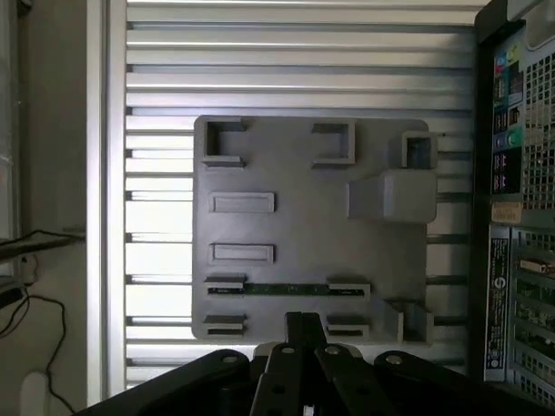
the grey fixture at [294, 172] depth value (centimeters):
33
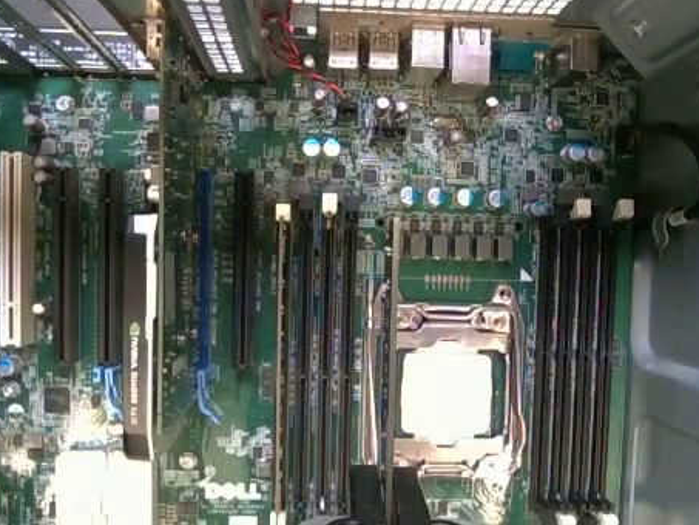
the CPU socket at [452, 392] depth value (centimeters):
28
